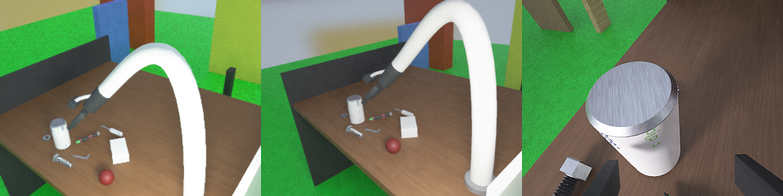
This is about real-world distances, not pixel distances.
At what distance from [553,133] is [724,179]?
1139mm

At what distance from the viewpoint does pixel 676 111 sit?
0.106 m

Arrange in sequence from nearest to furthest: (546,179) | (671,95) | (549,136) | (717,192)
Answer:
1. (671,95)
2. (717,192)
3. (546,179)
4. (549,136)

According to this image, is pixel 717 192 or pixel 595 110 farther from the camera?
pixel 717 192

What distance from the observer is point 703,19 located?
37.7 centimetres

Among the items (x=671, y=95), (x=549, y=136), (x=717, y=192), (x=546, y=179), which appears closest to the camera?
(x=671, y=95)

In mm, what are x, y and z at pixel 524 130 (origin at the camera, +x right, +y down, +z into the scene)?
(-909, 232, 1074)

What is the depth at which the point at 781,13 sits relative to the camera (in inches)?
13.46

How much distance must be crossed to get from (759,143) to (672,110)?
0.155m

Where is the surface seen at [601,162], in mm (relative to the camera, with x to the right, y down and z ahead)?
(-67, 85, 200)

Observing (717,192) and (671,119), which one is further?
(717,192)

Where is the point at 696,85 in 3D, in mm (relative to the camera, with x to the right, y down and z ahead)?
(74, -21, 254)

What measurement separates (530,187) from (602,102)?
192 mm

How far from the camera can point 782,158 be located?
170 mm

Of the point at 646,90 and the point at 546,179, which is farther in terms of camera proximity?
the point at 546,179

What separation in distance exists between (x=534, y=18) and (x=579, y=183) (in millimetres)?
2626

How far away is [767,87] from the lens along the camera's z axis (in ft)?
0.753

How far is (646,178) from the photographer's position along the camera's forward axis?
18.0cm

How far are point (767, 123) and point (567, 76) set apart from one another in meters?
1.505

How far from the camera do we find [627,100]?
0.098 m

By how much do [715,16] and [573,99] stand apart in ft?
3.744

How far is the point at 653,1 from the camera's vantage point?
6.880ft

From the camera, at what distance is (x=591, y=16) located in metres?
1.639
